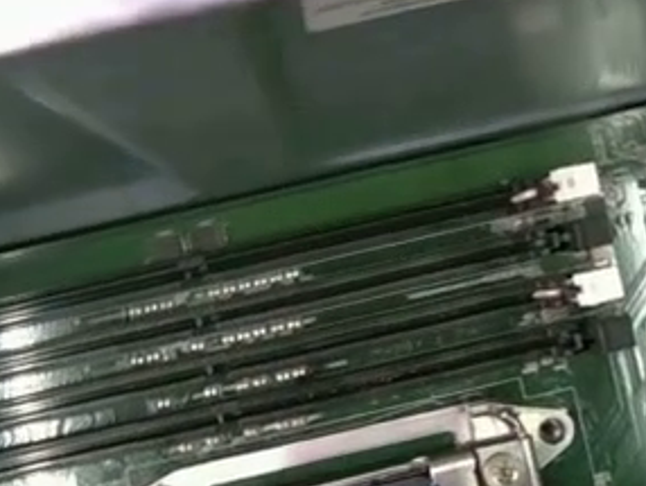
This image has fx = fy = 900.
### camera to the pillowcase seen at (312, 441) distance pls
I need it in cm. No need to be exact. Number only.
Not in the image

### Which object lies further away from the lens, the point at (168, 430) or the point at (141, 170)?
point at (168, 430)

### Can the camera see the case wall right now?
Yes

